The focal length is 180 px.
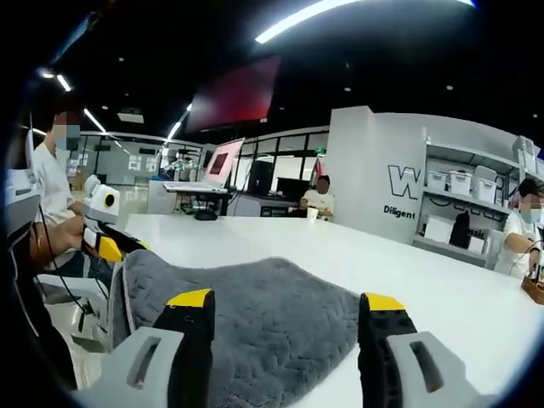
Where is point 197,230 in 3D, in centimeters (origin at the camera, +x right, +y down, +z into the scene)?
(-30.2, 6.6, 59.6)

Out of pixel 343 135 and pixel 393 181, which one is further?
pixel 343 135

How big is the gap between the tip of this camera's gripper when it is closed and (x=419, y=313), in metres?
0.247

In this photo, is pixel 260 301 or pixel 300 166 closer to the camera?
pixel 260 301

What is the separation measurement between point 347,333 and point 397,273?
296mm

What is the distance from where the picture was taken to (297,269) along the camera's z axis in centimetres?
36.1

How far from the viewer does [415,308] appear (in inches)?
8.12

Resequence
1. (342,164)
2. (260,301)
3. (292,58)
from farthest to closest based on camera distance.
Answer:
(342,164) → (292,58) → (260,301)

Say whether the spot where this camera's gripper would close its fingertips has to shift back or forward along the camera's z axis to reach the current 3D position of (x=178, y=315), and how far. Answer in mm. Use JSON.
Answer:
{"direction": "back", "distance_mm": 56}

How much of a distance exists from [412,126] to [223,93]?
8.389ft

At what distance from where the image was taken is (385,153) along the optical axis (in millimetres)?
2198

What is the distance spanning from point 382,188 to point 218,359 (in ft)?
8.583

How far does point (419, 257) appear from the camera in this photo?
503 millimetres

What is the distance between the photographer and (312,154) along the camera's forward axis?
3.013 metres

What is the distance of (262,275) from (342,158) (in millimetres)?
2748

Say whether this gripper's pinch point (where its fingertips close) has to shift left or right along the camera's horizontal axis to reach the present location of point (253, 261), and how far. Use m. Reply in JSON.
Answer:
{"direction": "left", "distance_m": 0.075}

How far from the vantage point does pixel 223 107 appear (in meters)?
0.716

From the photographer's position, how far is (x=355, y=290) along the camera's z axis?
293 mm

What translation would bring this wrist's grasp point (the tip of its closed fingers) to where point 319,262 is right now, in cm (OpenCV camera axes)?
(8.5, 7.2, 31.3)

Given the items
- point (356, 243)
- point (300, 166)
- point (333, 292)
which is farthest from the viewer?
point (300, 166)

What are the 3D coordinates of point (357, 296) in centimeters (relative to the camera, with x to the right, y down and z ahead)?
(13.0, 14.3, 26.4)

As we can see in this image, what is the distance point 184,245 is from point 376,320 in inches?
18.61

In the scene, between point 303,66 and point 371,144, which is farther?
point 371,144

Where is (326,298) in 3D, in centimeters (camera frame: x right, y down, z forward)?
(7.1, 13.6, 25.4)

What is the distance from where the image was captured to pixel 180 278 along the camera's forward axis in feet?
0.797

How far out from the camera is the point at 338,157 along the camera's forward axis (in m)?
2.719

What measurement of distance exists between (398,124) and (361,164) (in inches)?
35.56
